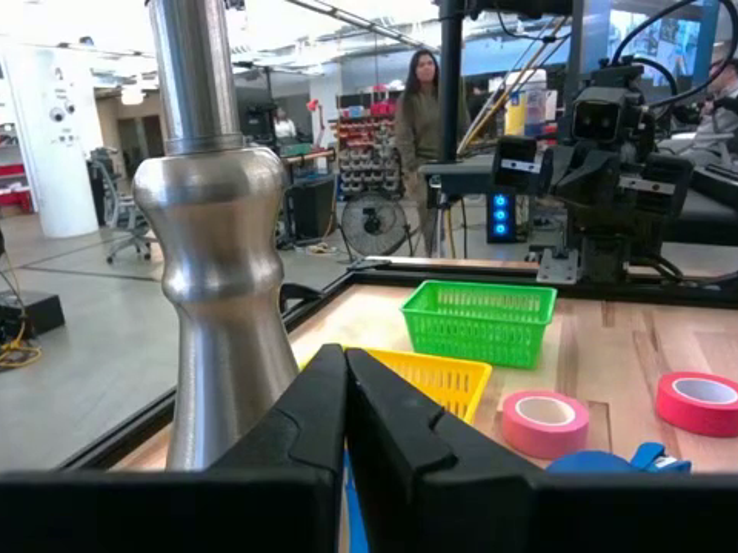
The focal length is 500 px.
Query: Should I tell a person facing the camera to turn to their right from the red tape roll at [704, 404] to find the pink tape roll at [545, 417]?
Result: yes
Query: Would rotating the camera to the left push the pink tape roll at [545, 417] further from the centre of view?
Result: yes
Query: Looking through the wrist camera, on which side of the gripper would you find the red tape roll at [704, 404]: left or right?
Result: right
